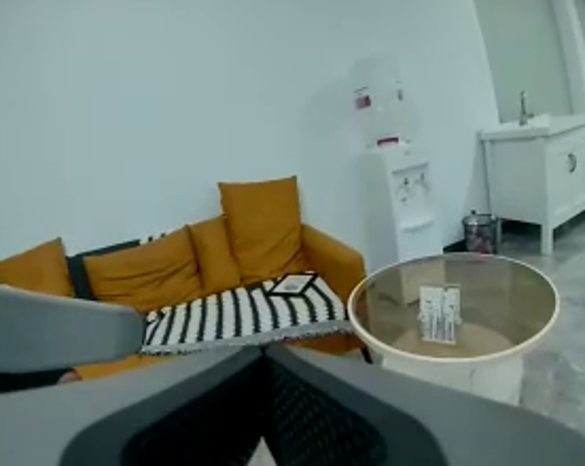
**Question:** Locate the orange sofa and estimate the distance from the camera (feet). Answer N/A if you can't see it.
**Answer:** 143,267, 4 feet

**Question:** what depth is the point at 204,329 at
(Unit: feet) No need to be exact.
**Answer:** Depth: 4 feet.

